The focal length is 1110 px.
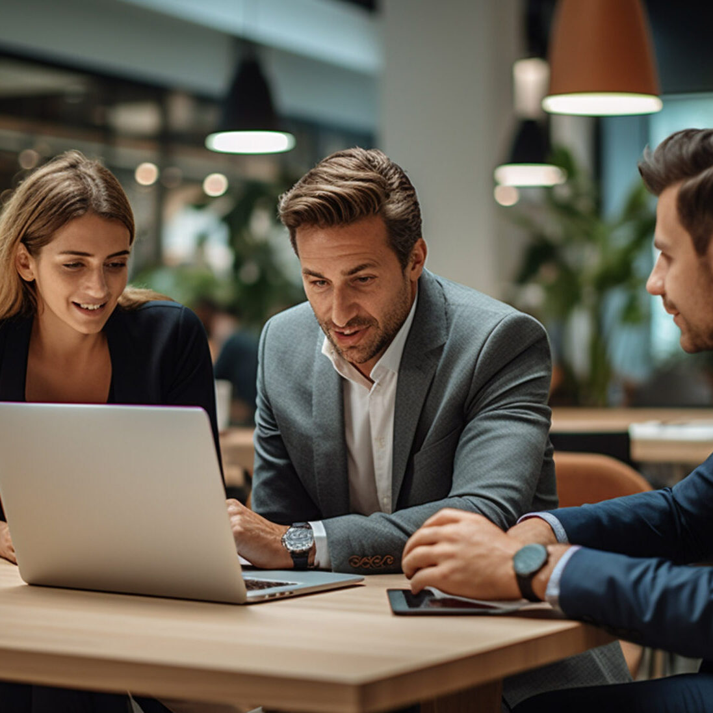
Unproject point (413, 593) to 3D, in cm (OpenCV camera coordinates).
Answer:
(8, 33, 155)

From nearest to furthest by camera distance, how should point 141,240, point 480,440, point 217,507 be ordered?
point 217,507 < point 480,440 < point 141,240

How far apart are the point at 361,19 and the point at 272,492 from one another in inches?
377

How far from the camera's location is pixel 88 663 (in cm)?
125

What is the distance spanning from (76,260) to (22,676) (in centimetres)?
111

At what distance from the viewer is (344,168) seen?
210 cm

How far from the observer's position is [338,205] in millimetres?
2023

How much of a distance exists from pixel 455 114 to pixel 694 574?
18.2 feet

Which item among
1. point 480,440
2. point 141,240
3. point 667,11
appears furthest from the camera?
point 667,11

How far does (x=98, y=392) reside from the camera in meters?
2.29

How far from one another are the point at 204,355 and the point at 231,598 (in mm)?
923

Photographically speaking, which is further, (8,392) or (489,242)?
(489,242)

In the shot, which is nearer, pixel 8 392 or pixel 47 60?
pixel 8 392

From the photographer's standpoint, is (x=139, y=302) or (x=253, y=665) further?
(x=139, y=302)

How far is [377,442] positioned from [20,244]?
861 mm

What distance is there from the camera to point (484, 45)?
657 centimetres

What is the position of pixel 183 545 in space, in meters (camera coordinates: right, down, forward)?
(-0.24, 0.26, 1.51)

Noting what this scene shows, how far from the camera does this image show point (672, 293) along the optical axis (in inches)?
65.1

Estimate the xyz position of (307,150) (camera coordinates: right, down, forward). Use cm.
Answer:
(-49, -207, 1111)

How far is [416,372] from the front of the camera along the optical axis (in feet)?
6.81

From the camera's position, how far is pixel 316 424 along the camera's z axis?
2.14 m

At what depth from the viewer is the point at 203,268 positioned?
9.36 metres

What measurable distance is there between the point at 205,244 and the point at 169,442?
820 cm
